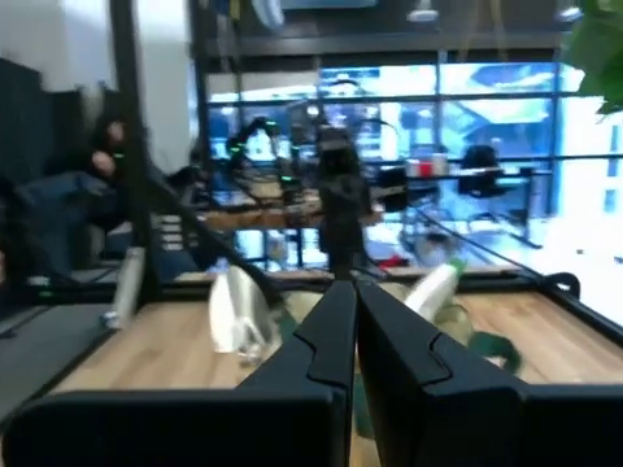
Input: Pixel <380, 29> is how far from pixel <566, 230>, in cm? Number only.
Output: 288.2
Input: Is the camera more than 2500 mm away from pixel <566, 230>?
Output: yes
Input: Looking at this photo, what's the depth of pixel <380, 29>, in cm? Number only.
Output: 433.9
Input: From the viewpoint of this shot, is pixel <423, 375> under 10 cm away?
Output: yes
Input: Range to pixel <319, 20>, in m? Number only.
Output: 4.368
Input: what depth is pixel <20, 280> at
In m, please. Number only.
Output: 0.811
